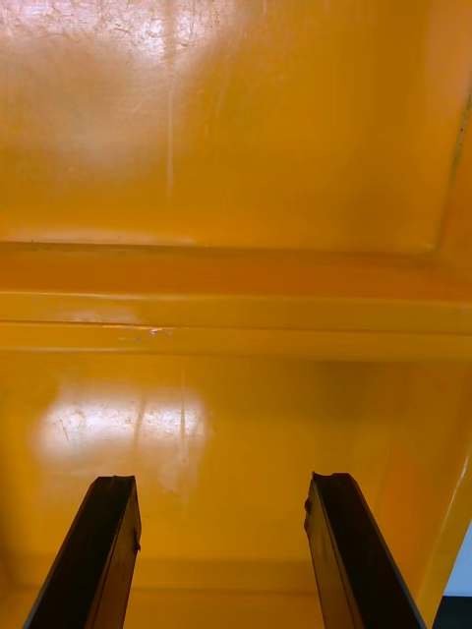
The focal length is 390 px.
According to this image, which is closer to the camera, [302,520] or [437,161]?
[437,161]

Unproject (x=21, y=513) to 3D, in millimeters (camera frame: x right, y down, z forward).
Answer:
(-161, 164, 299)

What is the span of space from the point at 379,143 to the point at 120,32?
0.458ft

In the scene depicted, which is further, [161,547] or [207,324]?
[161,547]

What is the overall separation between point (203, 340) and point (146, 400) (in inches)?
4.30

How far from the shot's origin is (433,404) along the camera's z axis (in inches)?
8.92

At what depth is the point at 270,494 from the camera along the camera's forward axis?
291 mm

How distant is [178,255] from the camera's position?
8.51 inches

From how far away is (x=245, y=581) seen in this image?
1.073ft

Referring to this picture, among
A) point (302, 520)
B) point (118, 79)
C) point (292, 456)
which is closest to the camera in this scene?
point (118, 79)

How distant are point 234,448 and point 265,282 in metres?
0.148

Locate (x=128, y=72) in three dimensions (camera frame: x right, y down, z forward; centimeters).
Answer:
(-4.9, -11.5, 18.9)

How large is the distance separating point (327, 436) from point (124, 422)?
5.61 inches

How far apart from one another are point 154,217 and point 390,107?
13.5cm

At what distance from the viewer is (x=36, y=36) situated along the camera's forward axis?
0.602 feet

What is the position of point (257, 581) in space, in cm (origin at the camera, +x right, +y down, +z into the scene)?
(2.6, 23.7, 32.7)

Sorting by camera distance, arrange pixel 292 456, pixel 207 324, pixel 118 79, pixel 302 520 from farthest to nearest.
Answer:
pixel 302 520
pixel 292 456
pixel 118 79
pixel 207 324

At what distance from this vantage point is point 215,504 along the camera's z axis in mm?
295

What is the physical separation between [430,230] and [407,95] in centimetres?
7.2

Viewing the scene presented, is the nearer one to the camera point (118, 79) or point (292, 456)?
point (118, 79)

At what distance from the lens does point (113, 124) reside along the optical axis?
7.78 inches

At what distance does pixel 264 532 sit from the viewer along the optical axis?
0.306 metres

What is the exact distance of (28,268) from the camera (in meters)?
0.190
